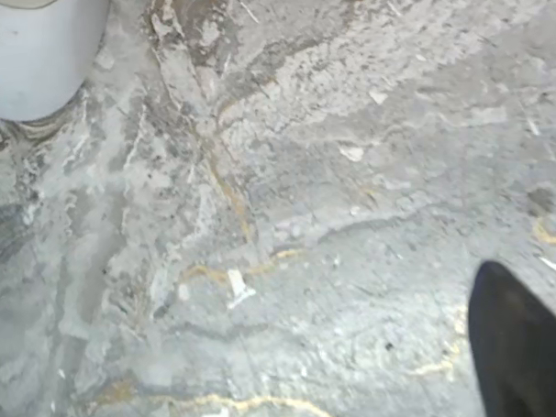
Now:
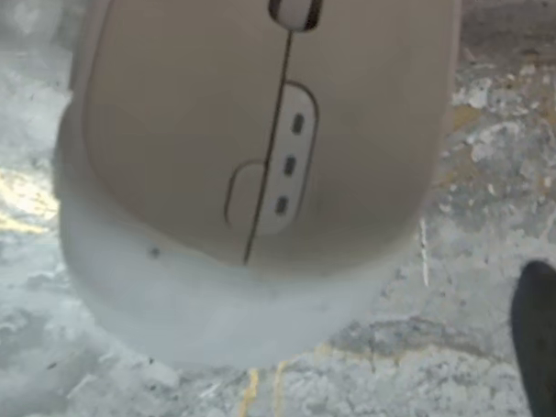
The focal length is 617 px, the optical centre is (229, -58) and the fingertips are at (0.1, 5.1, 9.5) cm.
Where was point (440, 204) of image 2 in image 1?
out of view
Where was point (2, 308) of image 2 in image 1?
[61, 196]
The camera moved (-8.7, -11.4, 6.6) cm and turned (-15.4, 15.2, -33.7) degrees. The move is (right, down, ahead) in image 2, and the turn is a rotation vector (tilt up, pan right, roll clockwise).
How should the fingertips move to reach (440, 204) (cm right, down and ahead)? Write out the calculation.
Match in image 1: out of view, so can't triangulate
Depth by eye ≈ 13.4 cm
Right of the camera ≈ 4.6 cm
Down from the camera ≈ 5.3 cm
From the fingertips = (right, down, depth) - fingertips = (4.6, 5.3, 13.4) - (0.1, 5.1, 9.5) = (4.5, 0.2, 3.9) cm
Would closing now pinch that exact spot? no
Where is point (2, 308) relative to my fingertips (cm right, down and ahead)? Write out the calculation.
Match in image 1: (61, 196)
Lens distortion: small
Corrected for the turn = (61, 196) rotated by (15.4, -15.2, 33.7) degrees = (-191, -147)
Shift in y = -147 - 308 = -455 px
Pixels from centre = -147 - (-58) = -89 px
Depth = (focal length · move down - pixels from centre · move ahead) / shift = (617 · (-11.4) - (-89) · 6.6) / (-455) = (-7033.8 - (-587.4)) / (-455) = -6446.4 / (-455) = 14.2 cm
Right of the camera ≈ -5.2 cm
Down from the camera ≈ 7.9 cm
From the fingertips = (right, down, depth) - fingertips = (-5.2, 7.9, 14.2) - (0.1, 5.1, 9.5) = (-5.3, 2.8, 4.7) cm
Would closing now pinch that exact spot? no
